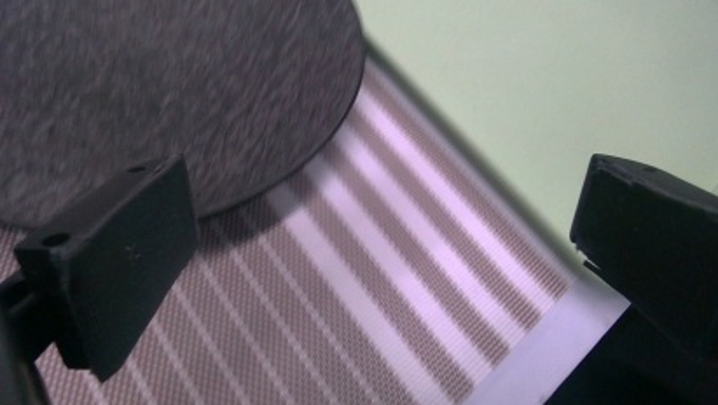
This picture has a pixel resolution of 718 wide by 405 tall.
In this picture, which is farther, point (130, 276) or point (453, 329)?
point (453, 329)

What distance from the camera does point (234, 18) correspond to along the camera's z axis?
0.663 feet

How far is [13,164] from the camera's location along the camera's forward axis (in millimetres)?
151

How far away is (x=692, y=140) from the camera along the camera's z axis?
0.759 ft

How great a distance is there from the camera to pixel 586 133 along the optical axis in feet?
0.714

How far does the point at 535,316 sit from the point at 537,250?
3.3 cm

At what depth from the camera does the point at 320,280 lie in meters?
0.162

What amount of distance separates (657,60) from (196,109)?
0.297 m

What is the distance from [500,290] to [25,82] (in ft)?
0.771

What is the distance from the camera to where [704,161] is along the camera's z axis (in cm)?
22.6

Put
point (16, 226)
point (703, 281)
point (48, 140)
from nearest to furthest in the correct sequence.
point (703, 281), point (16, 226), point (48, 140)

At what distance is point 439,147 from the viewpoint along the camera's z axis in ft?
0.663

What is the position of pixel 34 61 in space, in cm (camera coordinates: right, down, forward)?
(-15.1, -6.5, 17.5)

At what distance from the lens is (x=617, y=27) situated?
0.264 meters

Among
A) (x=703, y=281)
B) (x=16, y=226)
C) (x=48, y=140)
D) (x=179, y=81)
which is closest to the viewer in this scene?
(x=703, y=281)

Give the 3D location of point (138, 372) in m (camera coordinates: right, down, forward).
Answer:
(-0.080, 0.062, 0.137)

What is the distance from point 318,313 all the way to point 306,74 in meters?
0.114

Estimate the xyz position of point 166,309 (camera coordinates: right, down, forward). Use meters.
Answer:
(-0.075, 0.042, 0.148)

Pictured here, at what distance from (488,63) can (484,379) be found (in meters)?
0.175

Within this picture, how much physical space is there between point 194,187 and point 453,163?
0.412 feet

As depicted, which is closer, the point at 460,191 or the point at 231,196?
the point at 231,196

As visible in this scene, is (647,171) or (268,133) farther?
(268,133)

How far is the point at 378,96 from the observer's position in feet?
0.689
